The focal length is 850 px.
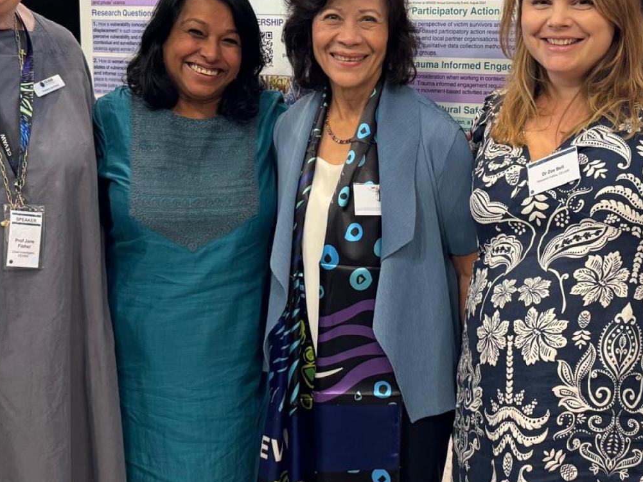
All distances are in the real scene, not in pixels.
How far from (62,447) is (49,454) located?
1.0 inches

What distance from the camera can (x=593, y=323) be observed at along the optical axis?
4.71ft

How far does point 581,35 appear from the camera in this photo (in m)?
1.47

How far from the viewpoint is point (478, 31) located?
2.11 m

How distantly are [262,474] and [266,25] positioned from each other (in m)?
1.31

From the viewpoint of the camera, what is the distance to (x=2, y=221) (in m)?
1.67

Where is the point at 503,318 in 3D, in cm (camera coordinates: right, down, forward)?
(33, 14, 152)

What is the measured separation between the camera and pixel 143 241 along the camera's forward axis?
1.79 m

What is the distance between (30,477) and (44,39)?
2.83ft

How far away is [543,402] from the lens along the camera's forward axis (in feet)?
4.89

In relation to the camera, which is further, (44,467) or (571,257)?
(44,467)

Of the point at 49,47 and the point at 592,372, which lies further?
the point at 49,47

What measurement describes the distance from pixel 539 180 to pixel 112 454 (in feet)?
3.39

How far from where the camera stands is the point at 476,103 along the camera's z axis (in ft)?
7.04

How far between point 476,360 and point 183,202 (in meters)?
0.66

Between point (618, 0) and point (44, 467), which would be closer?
point (618, 0)

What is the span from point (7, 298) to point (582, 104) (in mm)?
1139

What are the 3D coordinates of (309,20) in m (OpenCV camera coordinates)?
(-0.02, -0.47, 1.78)

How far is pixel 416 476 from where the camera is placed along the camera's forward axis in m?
1.81

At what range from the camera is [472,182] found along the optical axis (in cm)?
164

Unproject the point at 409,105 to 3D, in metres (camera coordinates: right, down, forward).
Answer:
(0.18, -0.28, 1.75)
